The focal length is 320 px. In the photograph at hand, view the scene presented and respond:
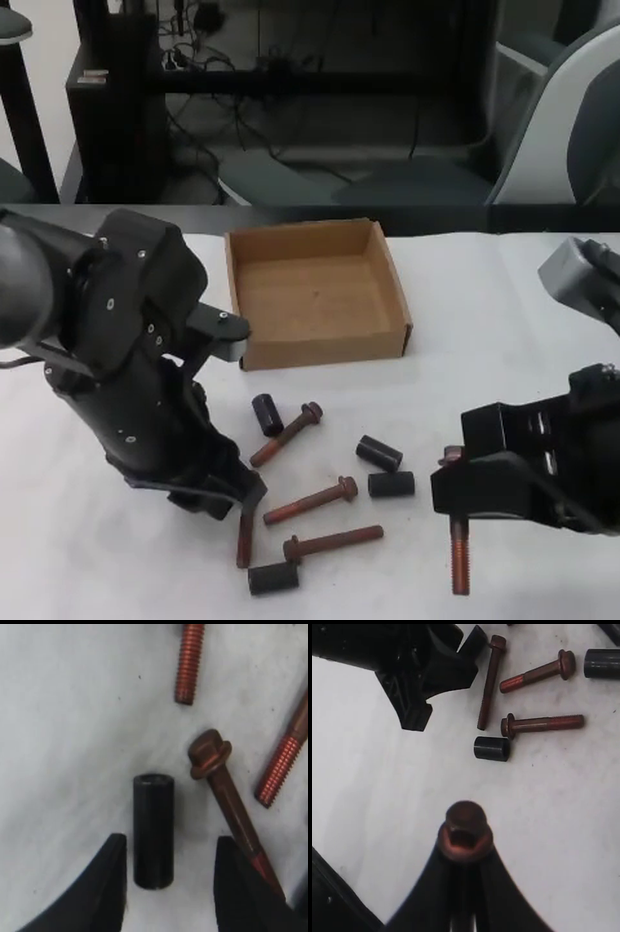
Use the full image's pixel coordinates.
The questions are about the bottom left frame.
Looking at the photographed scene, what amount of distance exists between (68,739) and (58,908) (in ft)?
0.21

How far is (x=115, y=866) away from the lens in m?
0.10

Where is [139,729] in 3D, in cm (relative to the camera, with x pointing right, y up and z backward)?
(-0.6, 1.9, -12.4)

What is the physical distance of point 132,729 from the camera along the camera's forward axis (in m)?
0.12

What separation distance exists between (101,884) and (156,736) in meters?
0.06

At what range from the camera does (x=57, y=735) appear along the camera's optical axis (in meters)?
0.12

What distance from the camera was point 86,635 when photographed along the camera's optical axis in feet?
0.38

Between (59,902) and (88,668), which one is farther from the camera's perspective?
(88,668)

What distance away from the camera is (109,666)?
118 mm

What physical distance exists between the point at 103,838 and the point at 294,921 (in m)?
0.08

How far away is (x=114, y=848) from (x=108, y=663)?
66mm

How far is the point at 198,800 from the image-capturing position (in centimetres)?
13.4

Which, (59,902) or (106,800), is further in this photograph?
(106,800)

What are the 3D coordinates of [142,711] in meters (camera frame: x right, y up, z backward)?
(-0.005, 0.026, -0.123)

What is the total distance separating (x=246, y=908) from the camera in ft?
0.27

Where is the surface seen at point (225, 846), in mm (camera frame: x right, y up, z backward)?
(24, -23, -106)

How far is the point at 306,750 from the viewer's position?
0.14m

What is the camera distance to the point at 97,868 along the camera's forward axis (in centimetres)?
9.4

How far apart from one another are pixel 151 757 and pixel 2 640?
6.6 cm

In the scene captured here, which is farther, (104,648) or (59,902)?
(104,648)

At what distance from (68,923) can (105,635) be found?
0.311ft
